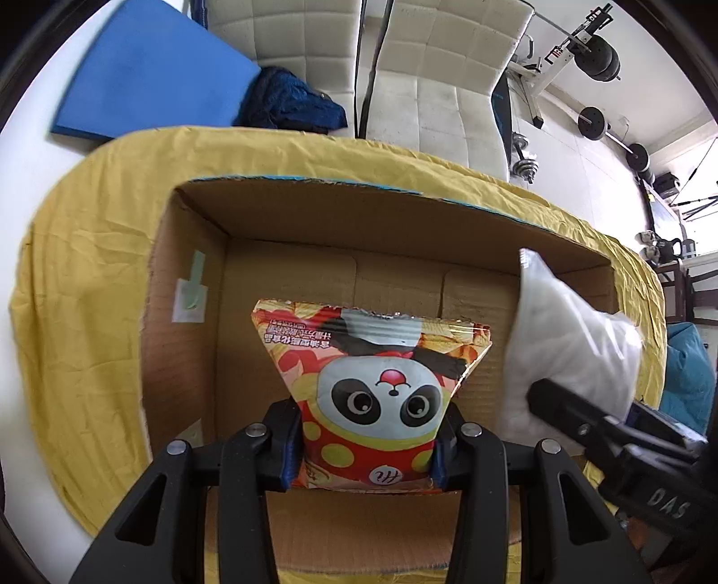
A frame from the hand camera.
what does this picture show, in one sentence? a wide-angle view of a gripper holding a panda-faced snack bag above an open cardboard box on a yellow cloth, with chairs and barbells in the background.
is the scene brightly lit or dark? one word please bright
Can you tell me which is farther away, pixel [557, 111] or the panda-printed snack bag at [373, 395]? That's pixel [557, 111].
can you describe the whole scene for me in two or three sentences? a black gripper is holding a red and yellow snack bag with a cartoon panda face over an open cardboard box, and a white bag sits at the box's right side next to another black device. the box rests on a wrinkled yellow cloth. behind it are pale quilted chairs, a blue panel and some weightlifting gear on a light floor.
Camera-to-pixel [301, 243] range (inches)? Around 9.0 inches.
